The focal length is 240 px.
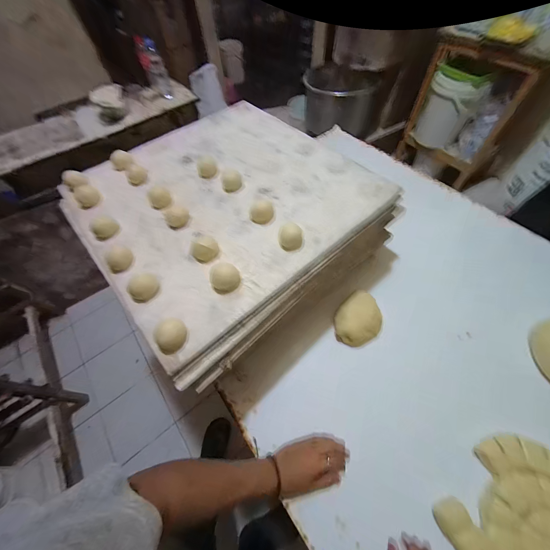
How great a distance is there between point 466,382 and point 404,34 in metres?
2.030

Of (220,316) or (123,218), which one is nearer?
(220,316)

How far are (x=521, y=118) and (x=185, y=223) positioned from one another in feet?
7.621

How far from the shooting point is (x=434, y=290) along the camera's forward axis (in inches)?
40.20

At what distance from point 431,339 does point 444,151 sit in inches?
65.47

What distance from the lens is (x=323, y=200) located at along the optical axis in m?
0.518

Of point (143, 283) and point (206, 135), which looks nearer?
point (143, 283)

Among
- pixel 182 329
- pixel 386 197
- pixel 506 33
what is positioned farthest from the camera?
pixel 506 33

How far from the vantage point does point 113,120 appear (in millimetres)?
1358

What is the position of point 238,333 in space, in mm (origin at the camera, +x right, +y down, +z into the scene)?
(-61, 97, 400)

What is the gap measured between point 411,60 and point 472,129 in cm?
62.9

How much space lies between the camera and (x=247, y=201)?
52.8cm

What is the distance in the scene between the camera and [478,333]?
89.7 centimetres

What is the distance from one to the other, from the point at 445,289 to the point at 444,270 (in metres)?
0.080

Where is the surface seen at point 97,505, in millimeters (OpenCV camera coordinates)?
(-240, 313, 326)

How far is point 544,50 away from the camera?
1.278m

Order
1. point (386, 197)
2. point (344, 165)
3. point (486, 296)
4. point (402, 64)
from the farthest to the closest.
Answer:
point (402, 64) → point (486, 296) → point (344, 165) → point (386, 197)

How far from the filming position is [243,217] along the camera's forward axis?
1.662 ft

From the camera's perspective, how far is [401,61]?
64.52 inches

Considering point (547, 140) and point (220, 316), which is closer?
point (220, 316)

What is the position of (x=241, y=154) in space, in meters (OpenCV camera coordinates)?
(-0.087, -0.312, 0.625)

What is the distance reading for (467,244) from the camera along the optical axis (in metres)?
0.912

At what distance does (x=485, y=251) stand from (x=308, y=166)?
0.759 metres
